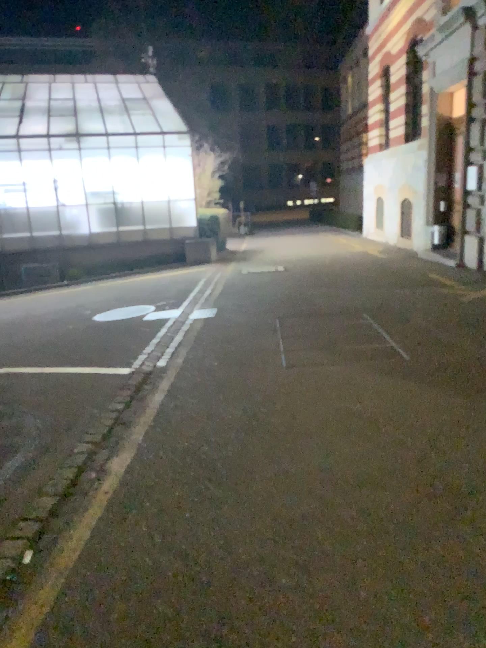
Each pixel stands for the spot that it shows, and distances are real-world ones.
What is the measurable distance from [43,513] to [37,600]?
2.25 feet

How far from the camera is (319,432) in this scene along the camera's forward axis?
3512mm

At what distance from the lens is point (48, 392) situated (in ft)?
15.2

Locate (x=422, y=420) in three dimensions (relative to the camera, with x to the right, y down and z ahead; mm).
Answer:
(1205, 688, 3557)

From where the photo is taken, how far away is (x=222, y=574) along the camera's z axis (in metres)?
2.22

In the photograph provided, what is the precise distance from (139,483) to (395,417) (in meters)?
1.76

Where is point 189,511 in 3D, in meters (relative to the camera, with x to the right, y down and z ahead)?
(-0.26, 0.99, 2.70)

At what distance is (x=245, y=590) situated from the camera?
2117mm

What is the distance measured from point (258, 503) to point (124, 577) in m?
0.76

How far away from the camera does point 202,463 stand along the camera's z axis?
322 cm

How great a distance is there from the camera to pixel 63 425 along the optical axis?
394 centimetres

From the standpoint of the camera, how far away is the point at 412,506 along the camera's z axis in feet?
8.50

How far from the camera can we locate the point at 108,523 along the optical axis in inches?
105

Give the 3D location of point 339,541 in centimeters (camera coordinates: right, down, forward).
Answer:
(43, 99, 236)

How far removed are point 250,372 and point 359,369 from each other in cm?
98

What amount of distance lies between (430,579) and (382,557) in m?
0.21

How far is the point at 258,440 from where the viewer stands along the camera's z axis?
11.4 ft
